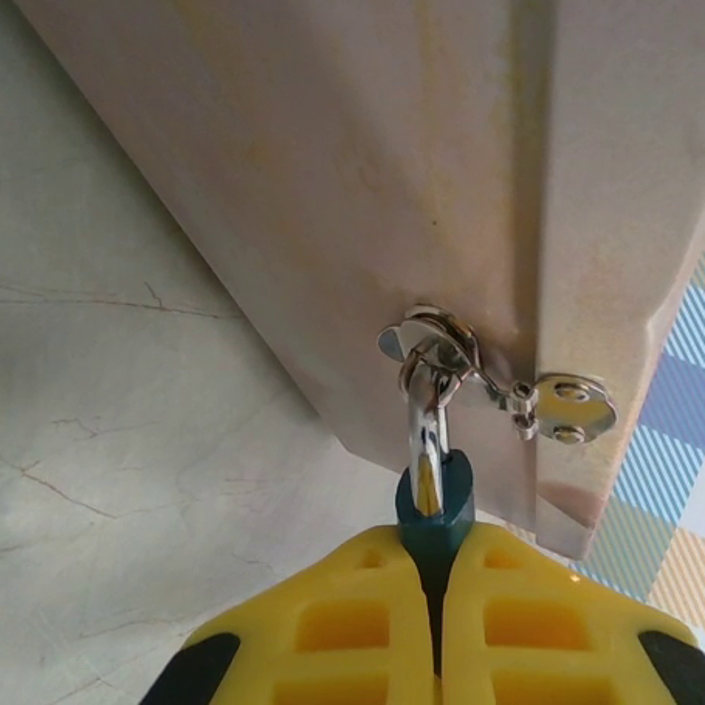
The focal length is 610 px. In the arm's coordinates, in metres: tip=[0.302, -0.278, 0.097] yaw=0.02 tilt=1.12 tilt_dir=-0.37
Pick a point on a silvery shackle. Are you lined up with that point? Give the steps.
Silvery shackle: pixel (426, 423)
Spot straight below the gripper: (84, 385)
Offset right in the picture: about 0.011 m
Offset up in the picture: about 0.018 m (measured parallel to the ground, though from here the point appears below the landing spot)
Picture right, in the arm's axes = (cos(yaw), sin(yaw)) = (cos(0.02), sin(0.02)) = (1.000, 0.020)
Picture up, in the arm's axes = (-sin(yaw), cos(yaw)) = (-0.020, 1.000)
Move = offset right * picture right + offset up * picture up = 0.011 * (1.000, 0.020) + 0.018 * (-0.020, 1.000) = (0.011, 0.018) m
New position = tip + move = (0.302, -0.278) + (0.011, 0.018) = (0.313, -0.260) m
Length of the move = sqrt(0.011^2 + 0.018^2) = 0.021 m
Lined up (within 0.02 m)? 0.021 >= 0.02, so no
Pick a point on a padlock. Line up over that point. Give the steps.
Padlock: pixel (437, 507)
Spot straight below the gripper: (84, 385)
Offset right in the picture: about 0.002 m
Offset up in the picture: about 0.013 m (measured parallel to the ground, though from here the point appears below the landing spot)
Picture right, in the arm's axes = (cos(yaw), sin(yaw)) = (cos(0.02), sin(0.02)) = (1.000, 0.020)
Picture up, in the arm's axes = (-sin(yaw), cos(yaw)) = (-0.020, 1.000)
Move = offset right * picture right + offset up * picture up = 0.002 * (1.000, 0.020) + 0.013 * (-0.020, 1.000) = (0.002, 0.013) m
New position = tip + move = (0.302, -0.278) + (0.002, 0.013) = (0.304, -0.265) m
Length of the move = sqrt(0.002^2 + 0.013^2) = 0.013 m
Lined up before moving (within 0.02 m)? 0.013 < 0.02, so yes
